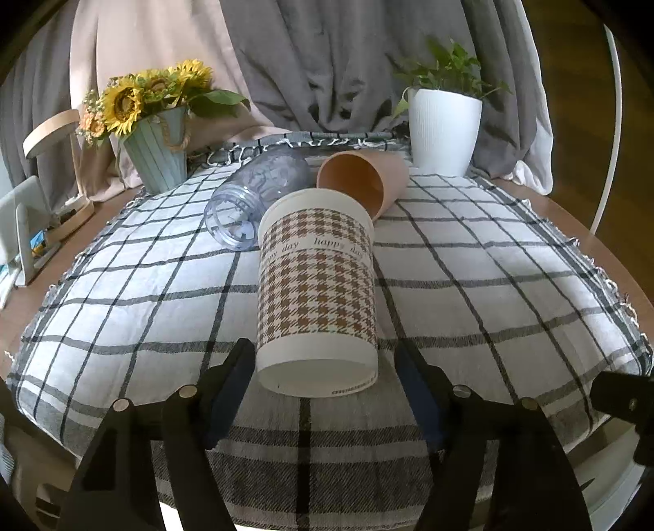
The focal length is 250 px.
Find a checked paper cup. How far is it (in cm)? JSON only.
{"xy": [316, 338], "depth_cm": 8.6}
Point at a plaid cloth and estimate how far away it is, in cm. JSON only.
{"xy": [500, 301], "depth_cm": 15.4}
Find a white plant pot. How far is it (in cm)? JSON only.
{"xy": [444, 120], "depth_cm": 31.6}
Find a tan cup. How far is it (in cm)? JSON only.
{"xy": [348, 177], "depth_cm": 24.7}
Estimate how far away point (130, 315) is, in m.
0.160
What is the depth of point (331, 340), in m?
0.086
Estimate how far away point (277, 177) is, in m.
0.224
